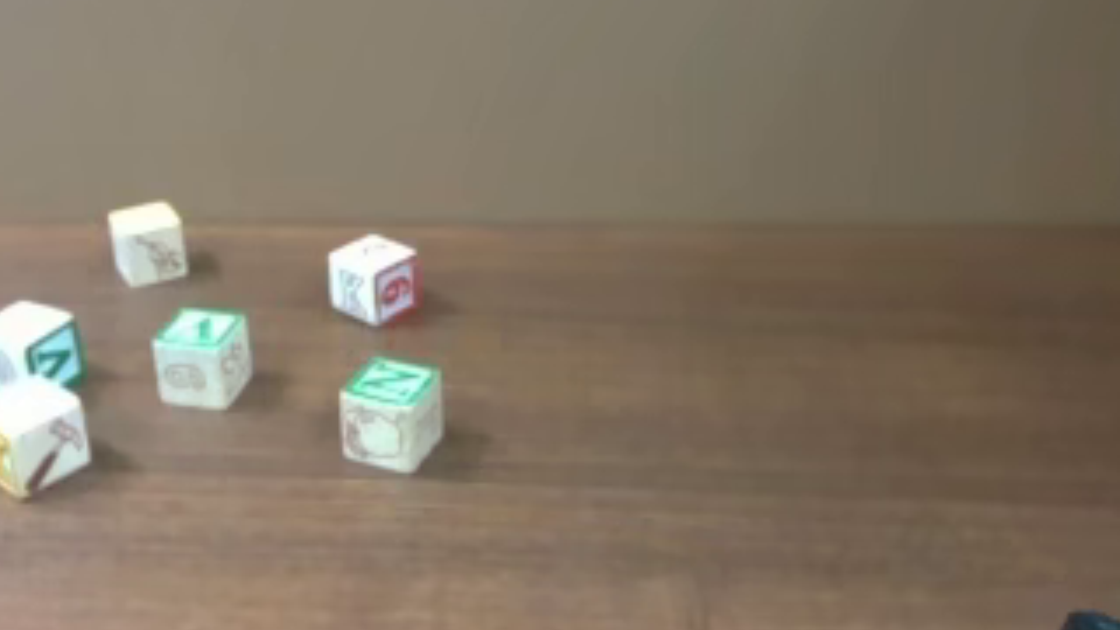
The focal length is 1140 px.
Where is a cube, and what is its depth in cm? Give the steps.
Pixel: (393, 393)
Edges: (392, 358), (392, 467)
Size in the image = 467 - 358 = 109 px
Actual size ≈ 4.1 cm
Depth = focal length * actual size / size in the image = 1140 * 4.1 / 109 = 42.9 cm
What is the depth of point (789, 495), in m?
0.417
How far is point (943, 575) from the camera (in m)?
0.377
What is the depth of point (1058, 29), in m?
0.600
